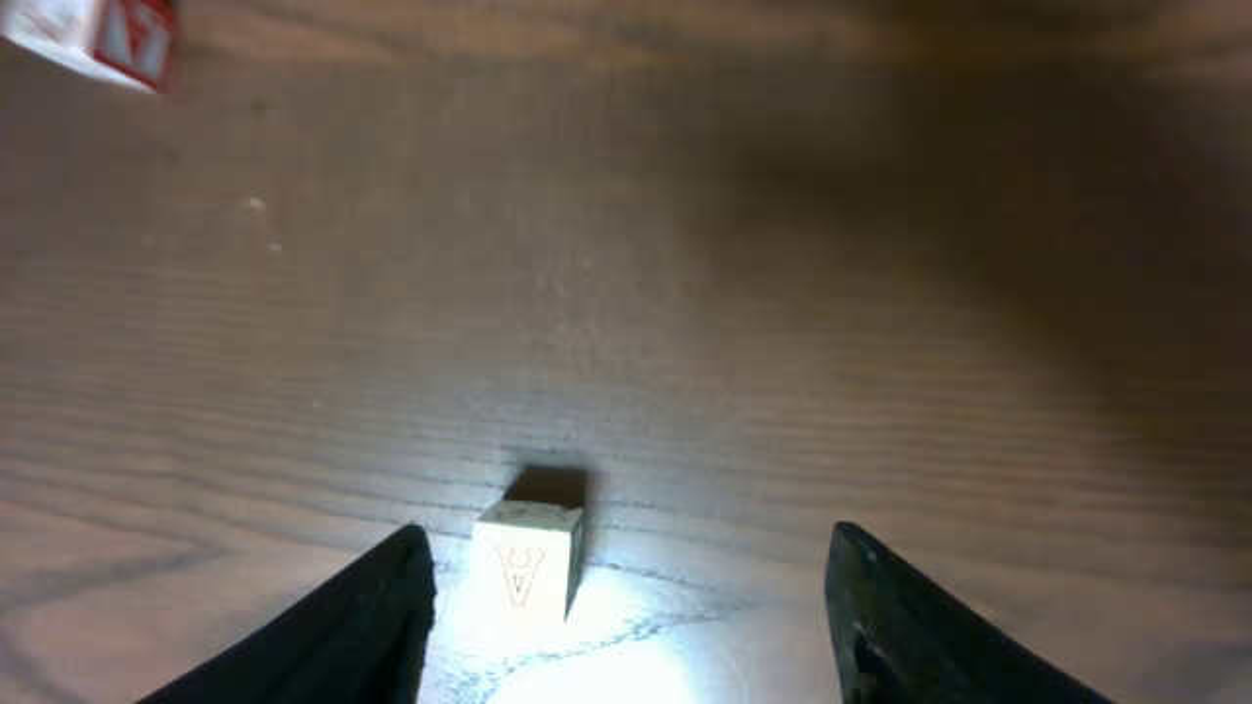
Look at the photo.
- Not the length, the width: how wide is the pale drawing block seen at (529,534)?
- about 3.2 cm
- Depth estimate for the red-lettered block seen at (106,38), please.
- about 20.9 cm
- what is distance between the pale drawing block seen at (529,534) and the red-lettered block seen at (106,38)
- about 21.5 cm
